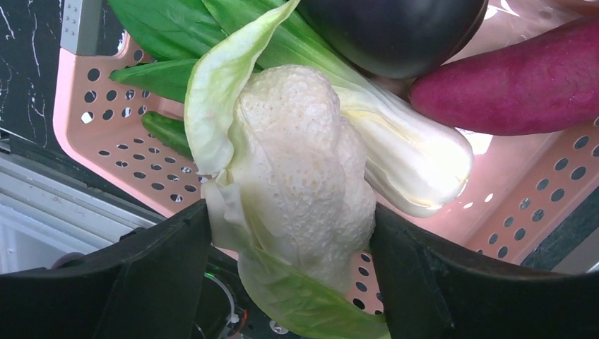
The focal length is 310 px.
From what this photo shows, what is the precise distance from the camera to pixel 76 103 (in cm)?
18.7

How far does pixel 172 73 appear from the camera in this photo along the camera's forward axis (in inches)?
6.61

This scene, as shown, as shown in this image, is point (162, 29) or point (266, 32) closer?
point (266, 32)

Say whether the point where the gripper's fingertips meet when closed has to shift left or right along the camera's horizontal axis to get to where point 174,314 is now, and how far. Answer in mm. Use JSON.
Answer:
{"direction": "left", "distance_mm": 38}

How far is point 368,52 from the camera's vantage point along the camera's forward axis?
14.8 centimetres

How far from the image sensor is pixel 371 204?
0.414ft

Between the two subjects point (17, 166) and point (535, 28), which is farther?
point (17, 166)

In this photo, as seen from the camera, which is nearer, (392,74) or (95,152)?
(392,74)

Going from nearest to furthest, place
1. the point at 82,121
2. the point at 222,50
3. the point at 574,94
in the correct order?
1. the point at 222,50
2. the point at 574,94
3. the point at 82,121

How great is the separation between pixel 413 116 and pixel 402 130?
0.42 inches

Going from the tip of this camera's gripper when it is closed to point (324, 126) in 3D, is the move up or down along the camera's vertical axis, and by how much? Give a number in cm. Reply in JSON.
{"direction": "up", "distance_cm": 3.5}

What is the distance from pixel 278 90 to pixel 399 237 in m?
0.069

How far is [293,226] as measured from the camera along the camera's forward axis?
11.2 centimetres

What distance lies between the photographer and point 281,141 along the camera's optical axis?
111 millimetres

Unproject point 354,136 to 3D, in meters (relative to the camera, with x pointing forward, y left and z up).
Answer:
(0.128, -0.025, 0.015)

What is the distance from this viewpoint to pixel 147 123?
9.05 inches

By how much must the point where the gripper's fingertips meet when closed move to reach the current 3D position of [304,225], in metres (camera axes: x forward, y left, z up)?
(-0.037, -0.006, -0.002)

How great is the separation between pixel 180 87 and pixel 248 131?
0.284 feet

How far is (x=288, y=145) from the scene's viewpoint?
111mm

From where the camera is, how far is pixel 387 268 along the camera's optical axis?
11.8cm

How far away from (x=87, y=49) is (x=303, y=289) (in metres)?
0.179

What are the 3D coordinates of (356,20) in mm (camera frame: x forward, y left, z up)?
(140, -29, 70)

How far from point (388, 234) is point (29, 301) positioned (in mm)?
105

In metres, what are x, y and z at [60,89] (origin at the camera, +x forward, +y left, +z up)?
(0.180, 0.140, 0.050)

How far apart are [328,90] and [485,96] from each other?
88 mm

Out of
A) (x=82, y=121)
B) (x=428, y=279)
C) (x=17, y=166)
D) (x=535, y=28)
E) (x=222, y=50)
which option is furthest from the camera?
(x=17, y=166)

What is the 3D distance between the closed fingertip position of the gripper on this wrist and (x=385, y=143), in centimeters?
6.6
